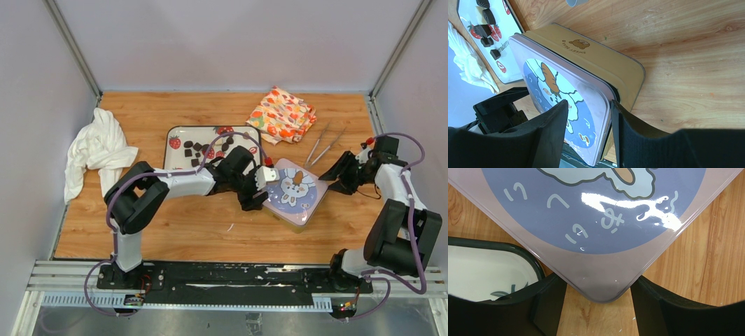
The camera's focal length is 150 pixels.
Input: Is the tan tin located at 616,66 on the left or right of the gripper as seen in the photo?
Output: Confirmed: right.
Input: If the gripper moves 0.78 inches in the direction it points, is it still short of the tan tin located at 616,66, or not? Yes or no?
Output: yes
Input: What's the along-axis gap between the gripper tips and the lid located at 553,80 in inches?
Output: I'd say 1.8 inches.
